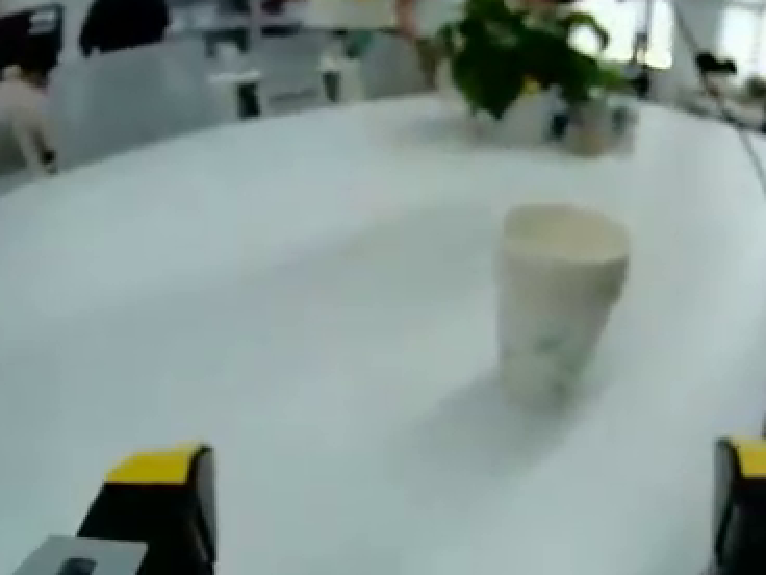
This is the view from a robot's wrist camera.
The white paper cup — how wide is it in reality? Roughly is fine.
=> 6 centimetres
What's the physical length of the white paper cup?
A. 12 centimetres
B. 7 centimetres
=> A
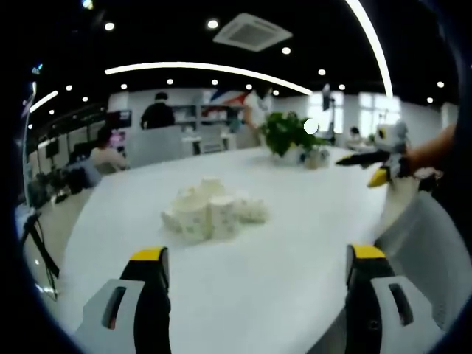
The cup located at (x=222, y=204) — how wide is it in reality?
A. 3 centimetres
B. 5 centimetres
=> B
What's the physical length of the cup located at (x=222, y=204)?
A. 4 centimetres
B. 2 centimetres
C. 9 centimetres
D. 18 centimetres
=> C
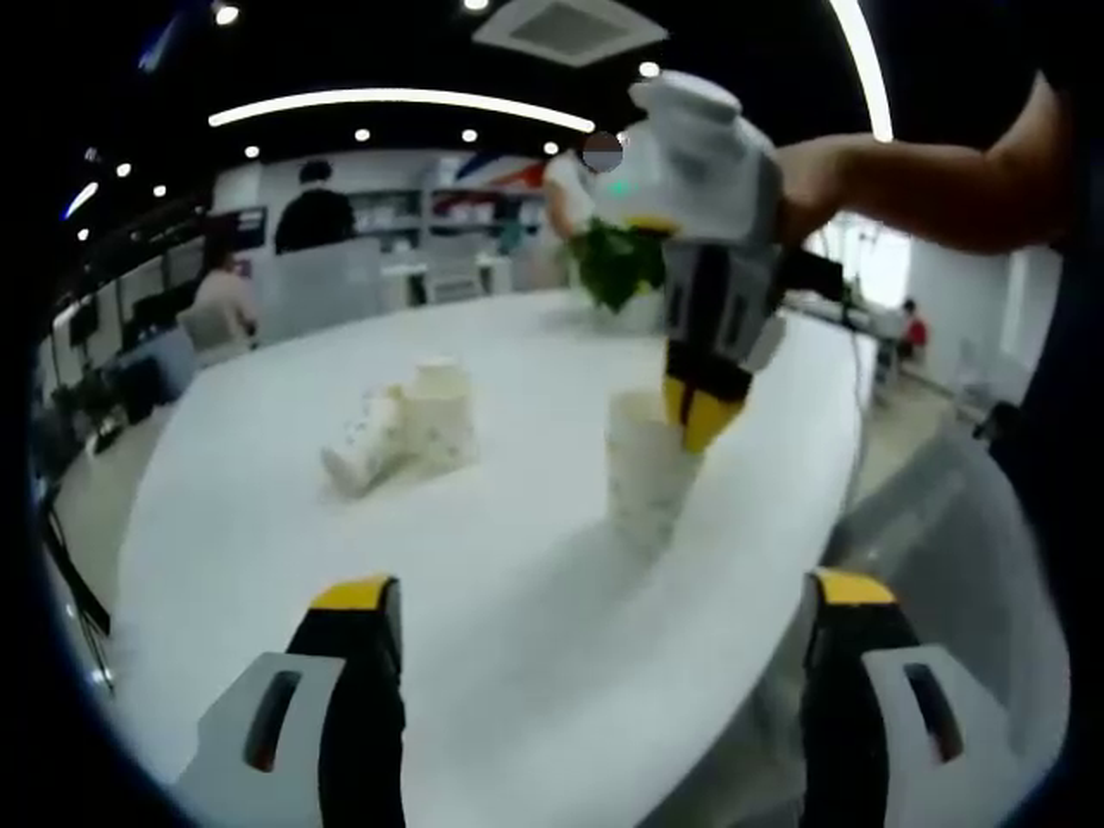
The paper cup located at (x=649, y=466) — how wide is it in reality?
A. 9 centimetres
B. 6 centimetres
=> B
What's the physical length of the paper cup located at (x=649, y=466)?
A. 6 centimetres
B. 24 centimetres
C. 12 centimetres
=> C
